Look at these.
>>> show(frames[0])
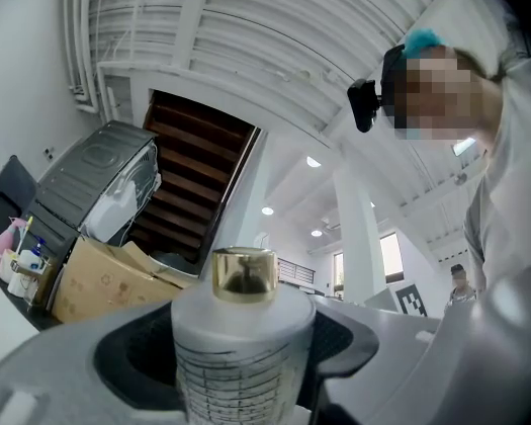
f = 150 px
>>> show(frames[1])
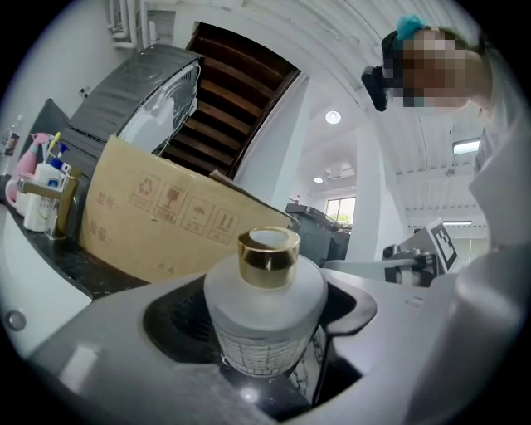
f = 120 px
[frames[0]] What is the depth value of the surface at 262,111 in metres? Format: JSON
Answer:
{"result_m": 1.36}
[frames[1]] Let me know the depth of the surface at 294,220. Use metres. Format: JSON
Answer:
{"result_m": 0.35}
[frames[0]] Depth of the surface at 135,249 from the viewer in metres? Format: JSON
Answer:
{"result_m": 0.71}
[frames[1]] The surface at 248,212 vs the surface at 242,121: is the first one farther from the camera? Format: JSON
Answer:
{"result": false}
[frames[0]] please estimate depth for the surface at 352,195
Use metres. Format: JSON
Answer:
{"result_m": 1.36}
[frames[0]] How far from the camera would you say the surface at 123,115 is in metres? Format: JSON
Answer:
{"result_m": 1.41}
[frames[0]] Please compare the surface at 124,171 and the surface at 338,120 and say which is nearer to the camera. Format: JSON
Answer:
{"result": "surface at 124,171"}
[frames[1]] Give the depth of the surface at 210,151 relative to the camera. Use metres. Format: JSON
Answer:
{"result_m": 1.80}
